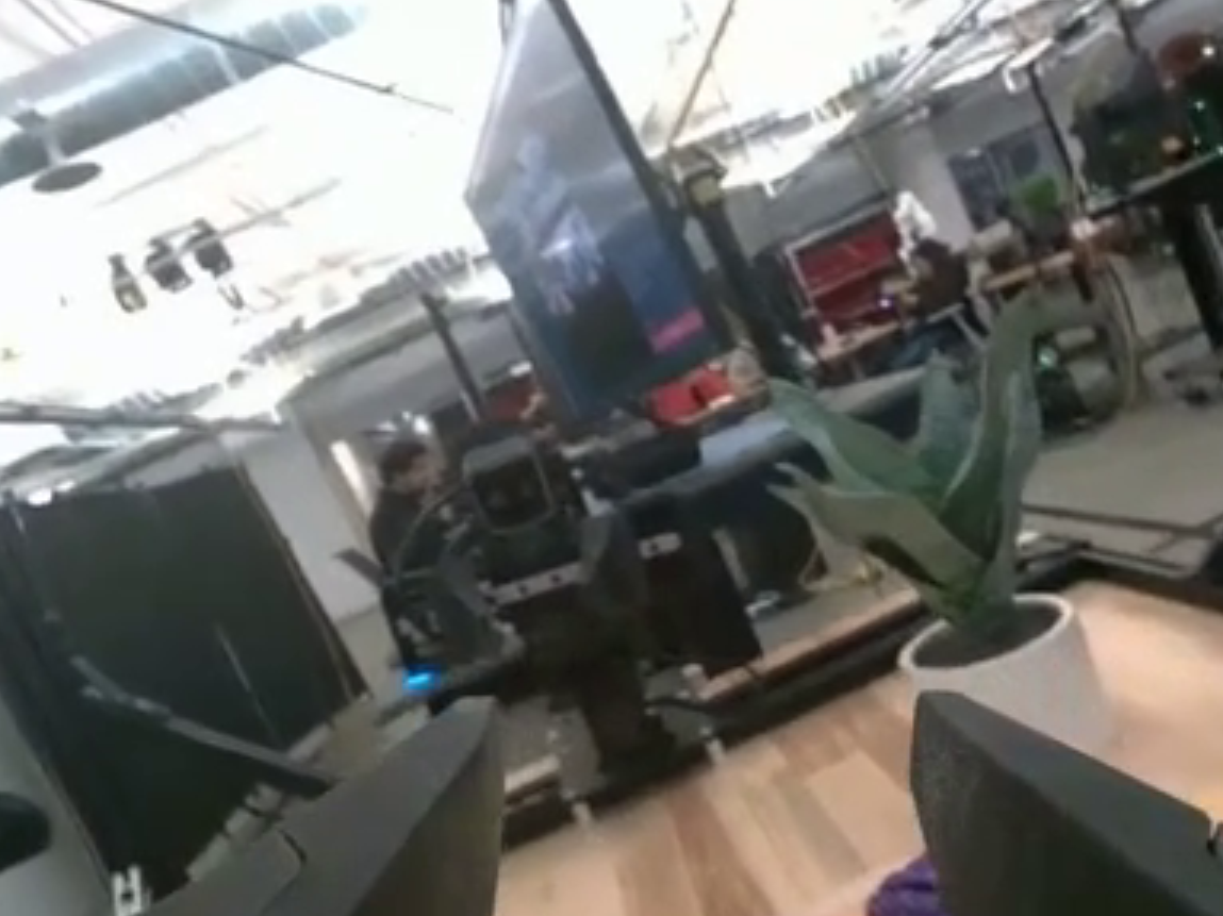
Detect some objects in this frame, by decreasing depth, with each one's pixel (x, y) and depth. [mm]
1. potted green plant: [1042, 212]; 5620 mm
2. large black monitor: [1125, 126]; 4777 mm
3. potted green plant: [940, 509]; 518 mm

